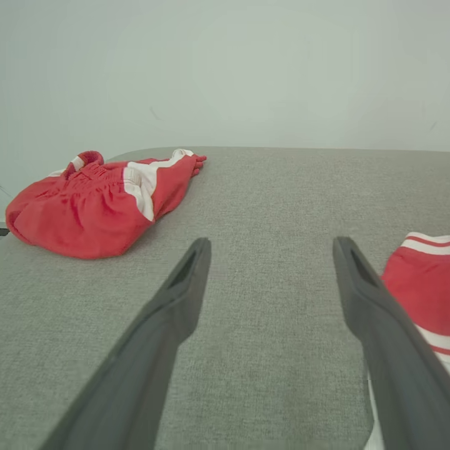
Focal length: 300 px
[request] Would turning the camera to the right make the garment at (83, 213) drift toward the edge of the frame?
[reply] yes
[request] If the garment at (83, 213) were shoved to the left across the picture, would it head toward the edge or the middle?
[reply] the edge
